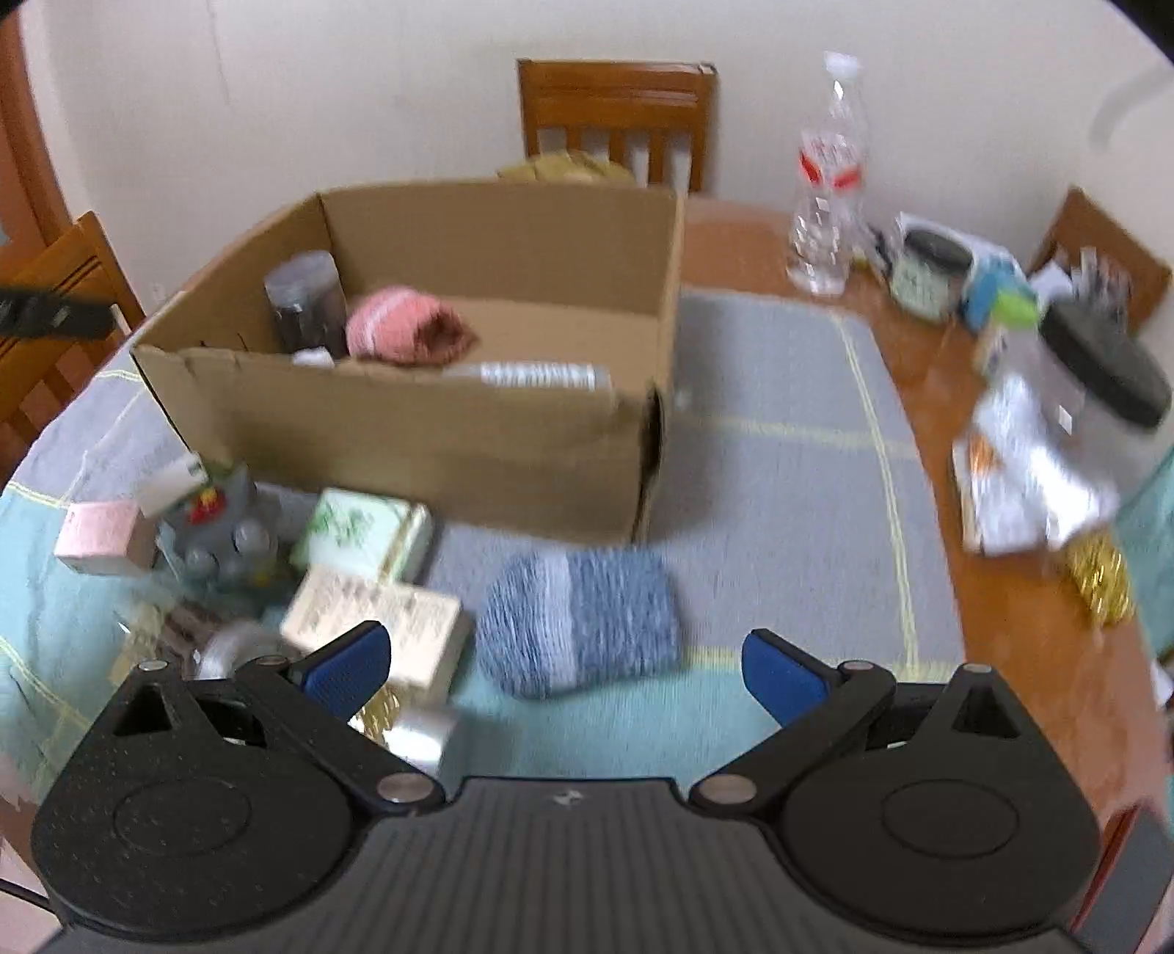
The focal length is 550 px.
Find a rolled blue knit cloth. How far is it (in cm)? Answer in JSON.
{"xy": [580, 621], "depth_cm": 19.6}
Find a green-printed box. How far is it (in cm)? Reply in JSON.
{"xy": [364, 533], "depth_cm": 24.4}
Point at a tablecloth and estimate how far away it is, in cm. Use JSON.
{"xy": [778, 456], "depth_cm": 29.4}
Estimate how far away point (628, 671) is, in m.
0.201
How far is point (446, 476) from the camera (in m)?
0.233
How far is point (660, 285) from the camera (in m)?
0.354
